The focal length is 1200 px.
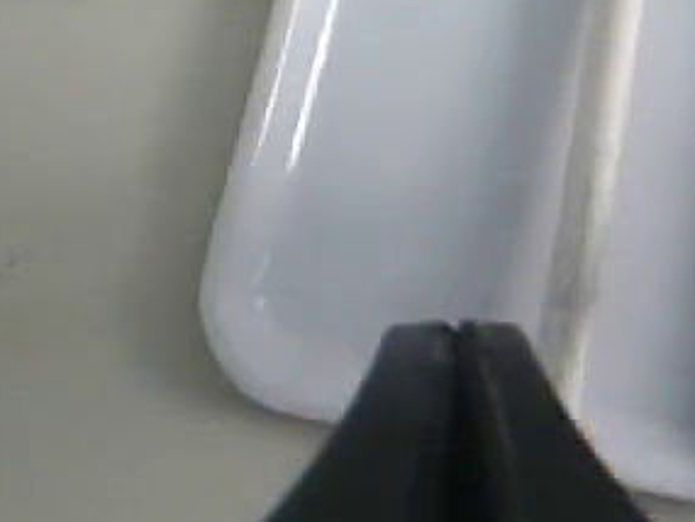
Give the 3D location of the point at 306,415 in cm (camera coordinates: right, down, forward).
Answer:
(-1.0, 4.0, 32.5)

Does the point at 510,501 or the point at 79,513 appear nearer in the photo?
the point at 510,501

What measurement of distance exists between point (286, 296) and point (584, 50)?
0.11 metres

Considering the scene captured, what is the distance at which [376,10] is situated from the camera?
13.45 inches

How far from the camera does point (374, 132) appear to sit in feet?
1.11

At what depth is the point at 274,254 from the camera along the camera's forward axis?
0.33 meters

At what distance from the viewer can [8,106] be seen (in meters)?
0.33

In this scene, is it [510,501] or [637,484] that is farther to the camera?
[637,484]

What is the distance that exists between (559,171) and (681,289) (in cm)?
4.9

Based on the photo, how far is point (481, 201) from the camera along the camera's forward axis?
342 mm

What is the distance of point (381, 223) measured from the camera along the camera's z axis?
33.8 cm

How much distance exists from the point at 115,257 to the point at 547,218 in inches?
4.73

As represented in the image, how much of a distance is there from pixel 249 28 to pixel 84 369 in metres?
0.10

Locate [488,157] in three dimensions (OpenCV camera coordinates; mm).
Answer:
(41, -29, 343)

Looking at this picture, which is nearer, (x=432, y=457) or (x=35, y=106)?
(x=432, y=457)

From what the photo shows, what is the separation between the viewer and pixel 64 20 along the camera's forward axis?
33.2cm

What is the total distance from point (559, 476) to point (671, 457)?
266mm

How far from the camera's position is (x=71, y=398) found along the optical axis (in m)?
0.33

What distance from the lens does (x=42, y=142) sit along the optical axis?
1.081 ft

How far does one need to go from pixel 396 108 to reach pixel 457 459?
24.8cm

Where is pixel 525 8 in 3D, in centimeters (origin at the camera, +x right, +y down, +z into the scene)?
(5.3, -7.4, 34.8)
